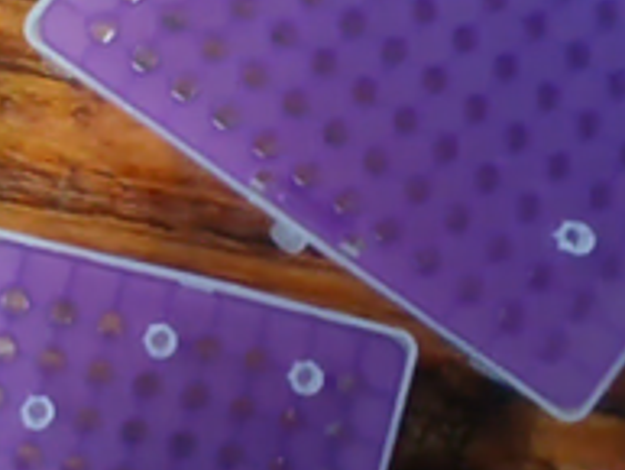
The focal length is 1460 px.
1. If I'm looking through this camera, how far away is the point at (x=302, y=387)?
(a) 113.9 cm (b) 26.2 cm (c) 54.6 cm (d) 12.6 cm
b
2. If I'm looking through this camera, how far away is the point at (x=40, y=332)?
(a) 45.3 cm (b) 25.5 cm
b
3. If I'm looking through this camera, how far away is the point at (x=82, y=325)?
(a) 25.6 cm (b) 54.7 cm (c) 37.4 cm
a
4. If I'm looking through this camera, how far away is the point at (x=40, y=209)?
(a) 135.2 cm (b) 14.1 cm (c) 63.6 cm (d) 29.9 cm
d
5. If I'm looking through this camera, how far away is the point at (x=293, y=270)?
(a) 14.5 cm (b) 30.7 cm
b
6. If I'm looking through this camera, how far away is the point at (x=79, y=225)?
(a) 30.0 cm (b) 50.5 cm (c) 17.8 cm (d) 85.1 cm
a
